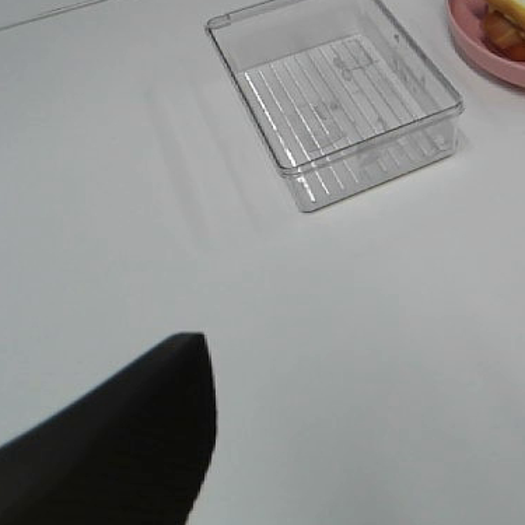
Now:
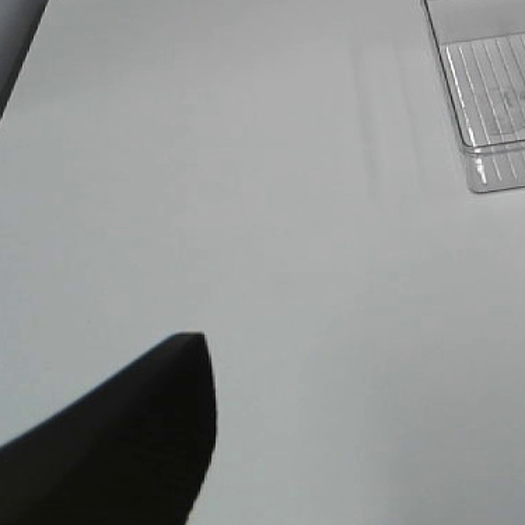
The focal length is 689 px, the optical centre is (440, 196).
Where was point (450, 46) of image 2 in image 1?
[249, 72]
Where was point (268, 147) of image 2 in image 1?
[71, 218]
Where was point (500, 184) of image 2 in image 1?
[329, 198]
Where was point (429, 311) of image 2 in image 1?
[284, 343]
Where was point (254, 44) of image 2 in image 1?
[31, 111]
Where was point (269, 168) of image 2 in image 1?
[77, 240]
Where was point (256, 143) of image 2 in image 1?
[57, 216]
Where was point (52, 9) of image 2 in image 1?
out of view
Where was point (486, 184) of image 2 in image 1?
[315, 201]
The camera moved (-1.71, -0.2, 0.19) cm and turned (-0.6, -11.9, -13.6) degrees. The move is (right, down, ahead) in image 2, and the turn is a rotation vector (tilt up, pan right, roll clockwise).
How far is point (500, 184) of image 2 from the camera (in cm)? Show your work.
In image 1: (329, 198)
Lens distortion: small
Without the rotation = (329, 198) rotated by (0.6, 11.9, 13.6) degrees = (475, 182)
Disparity in x = 475 − 500 = -25 px
Pixels from centre = 475 − 440 = 35 px
Depth = (focal length × move right − pixels from centre × move ahead) / disparity = (689 × (-1.71) − 35 × 0.19) / (-25) = (-1178.19 − 6.65) / (-25) = -1184.84 / (-25) = 47.4 cm
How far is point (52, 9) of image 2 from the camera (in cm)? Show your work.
In image 1: out of view, so can't triangulate
Depth ≈ 65.3 cm
